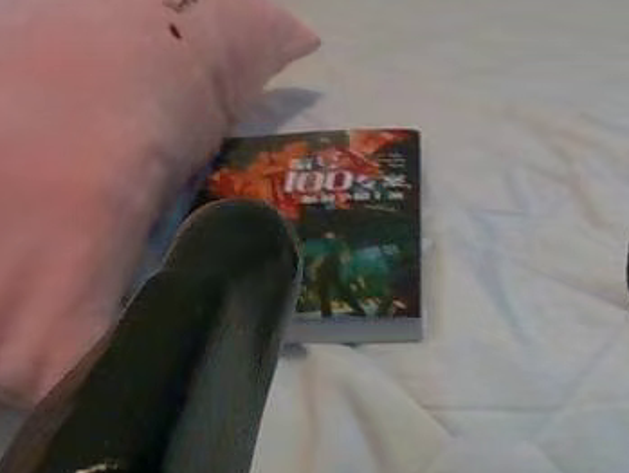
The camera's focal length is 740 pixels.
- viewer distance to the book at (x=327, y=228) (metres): 0.426
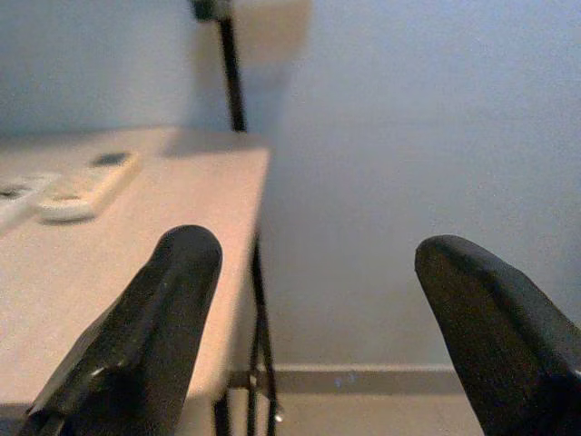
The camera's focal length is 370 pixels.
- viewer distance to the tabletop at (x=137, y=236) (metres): 0.283
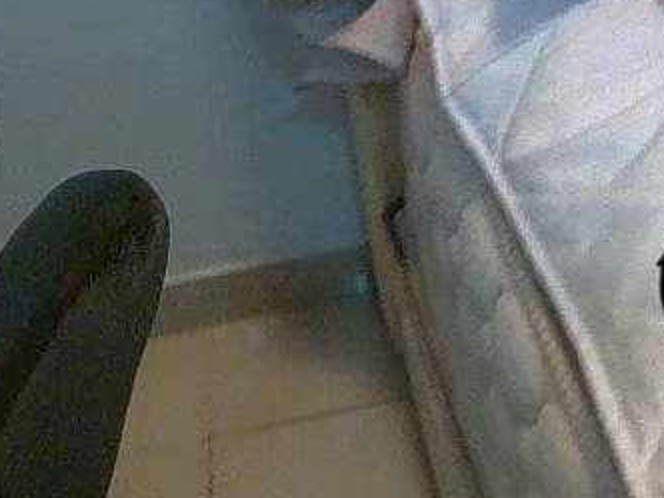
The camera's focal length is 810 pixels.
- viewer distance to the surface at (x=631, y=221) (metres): 0.346
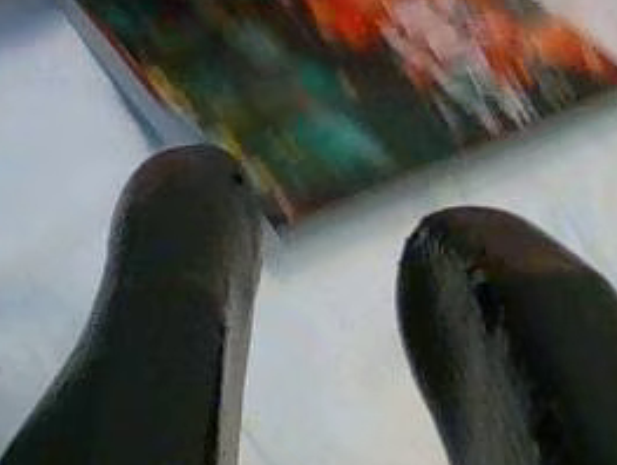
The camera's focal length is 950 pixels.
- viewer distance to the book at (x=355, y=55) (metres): 0.374
